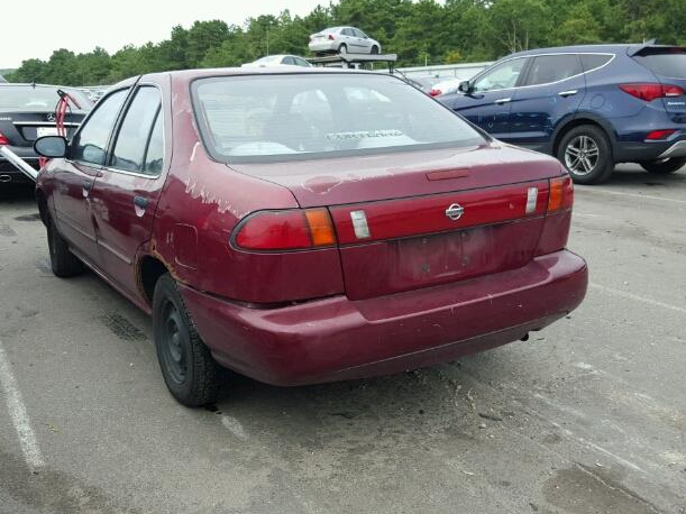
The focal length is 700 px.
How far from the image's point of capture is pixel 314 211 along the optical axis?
263 cm

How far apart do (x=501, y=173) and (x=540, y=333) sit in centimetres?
154

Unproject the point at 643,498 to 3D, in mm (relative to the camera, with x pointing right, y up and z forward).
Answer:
(1115, -897, 2613)

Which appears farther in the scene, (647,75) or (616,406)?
(647,75)

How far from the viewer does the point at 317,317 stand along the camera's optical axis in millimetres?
2653

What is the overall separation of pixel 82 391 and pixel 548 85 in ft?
25.9

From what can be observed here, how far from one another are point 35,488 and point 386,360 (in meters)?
1.46

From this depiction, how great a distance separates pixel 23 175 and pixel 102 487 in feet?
22.3

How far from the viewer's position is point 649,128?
28.0ft

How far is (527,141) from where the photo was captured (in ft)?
32.2

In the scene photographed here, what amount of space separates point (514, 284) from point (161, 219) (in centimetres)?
159

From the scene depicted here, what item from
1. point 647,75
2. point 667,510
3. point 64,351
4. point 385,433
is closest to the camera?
point 667,510

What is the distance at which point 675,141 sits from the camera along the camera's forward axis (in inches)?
335

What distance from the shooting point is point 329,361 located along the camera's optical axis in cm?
267

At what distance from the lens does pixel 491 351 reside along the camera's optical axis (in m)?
4.01

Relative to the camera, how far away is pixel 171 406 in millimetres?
3403

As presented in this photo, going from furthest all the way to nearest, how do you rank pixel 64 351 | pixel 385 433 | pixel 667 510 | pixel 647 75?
pixel 647 75 > pixel 64 351 > pixel 385 433 > pixel 667 510

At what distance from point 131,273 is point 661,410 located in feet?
8.87

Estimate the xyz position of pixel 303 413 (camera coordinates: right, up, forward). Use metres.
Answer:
(-0.19, -0.74, 3.32)

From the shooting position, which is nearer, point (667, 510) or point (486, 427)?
point (667, 510)

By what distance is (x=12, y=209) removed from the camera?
8840 millimetres

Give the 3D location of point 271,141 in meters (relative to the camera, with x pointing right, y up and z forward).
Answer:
(-0.33, 0.52, 3.19)

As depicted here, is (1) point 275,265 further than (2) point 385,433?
No
